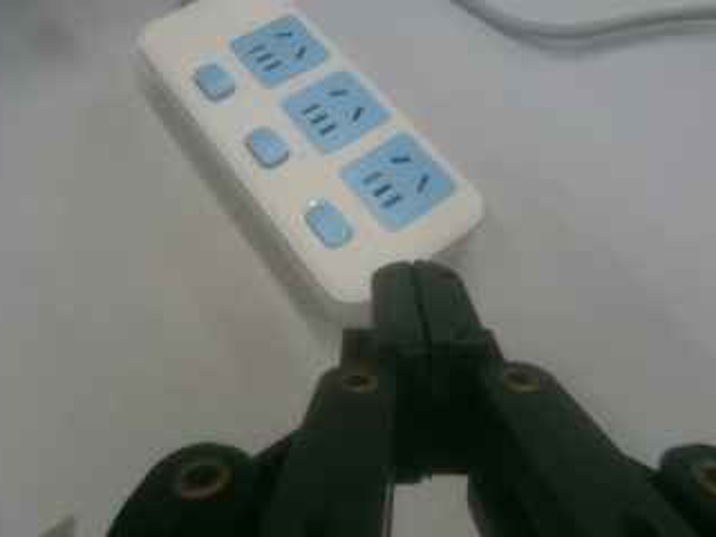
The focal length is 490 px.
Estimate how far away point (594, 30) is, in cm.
25.9
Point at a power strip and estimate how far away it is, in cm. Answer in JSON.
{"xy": [363, 204], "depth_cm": 18.2}
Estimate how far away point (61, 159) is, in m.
0.218
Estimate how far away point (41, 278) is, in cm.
19.6
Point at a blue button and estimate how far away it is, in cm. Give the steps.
Position in the image: (325, 218)
Endpoints: (315, 207), (342, 243)
Apparent span = sqrt((342 - 315)^2 + (243 - 207)^2) = 45 px
Physical span: about 1.7 cm
Depth = focal length * physical span / apparent span = 490 * 1.7 / 45 = 18.5 cm
